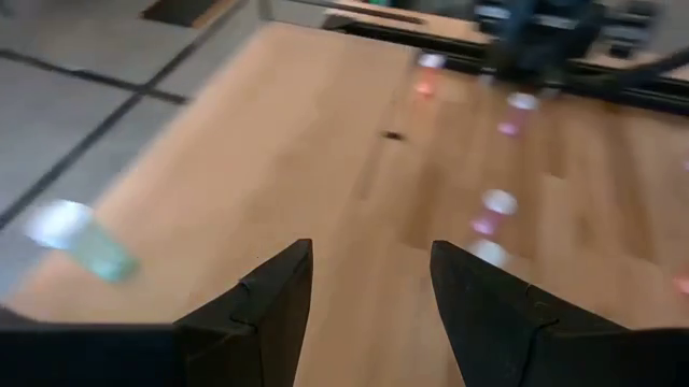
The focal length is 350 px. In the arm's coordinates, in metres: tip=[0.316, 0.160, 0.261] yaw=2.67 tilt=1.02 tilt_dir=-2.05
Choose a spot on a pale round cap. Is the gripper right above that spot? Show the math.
Pale round cap: pixel (58, 220)
Where the gripper would land: below the picture
Offset right in the picture ≈ -0.174 m
Offset up in the picture ≈ 0.059 m
Picture right, in the arm's axes = (cos(yaw), sin(yaw)) = (cos(2.67), sin(2.67)) = (-0.891, 0.454)
Picture up, in the arm's axes = (-sin(yaw), cos(yaw)) = (-0.454, -0.891)
Move = offset right · picture right + offset up · picture up = -0.174 · (-0.891, 0.454) + 0.059 · (-0.454, -0.891) = (0.128, -0.132) m
Goal = tip + move = (0.316, 0.160) + (0.128, -0.132) = (0.444, 0.028) m
Distance to move = √(0.128² + (-0.132)²) = 0.184 m
Lined up (within 0.02 m)? 0.184 ≥ 0.02, so no
